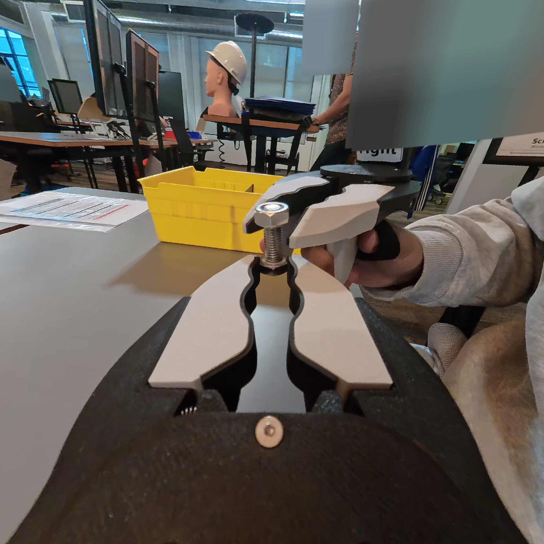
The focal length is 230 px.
> What's the camera depth reading for the spot at (409, 266), in m? Format: JSON
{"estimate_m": 0.2}
> What margin of depth does the spot at (475, 191) have over the spot at (529, 268), in m? Format: JSON
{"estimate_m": 2.1}
> Checking: how far is the spot at (137, 291) from my camera right now, in m? Format: JSON
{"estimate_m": 0.3}
> In this image, is the spot at (7, 15) over 10 meters away from the camera? Format: JSON
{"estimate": false}
> What depth would a depth sensor at the camera report for the spot at (133, 175), in m? Format: JSON
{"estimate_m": 3.0}
> Roughly how far is the spot at (409, 220) from the spot at (409, 266) in the actual scene, in m? Format: JSON
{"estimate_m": 3.6}
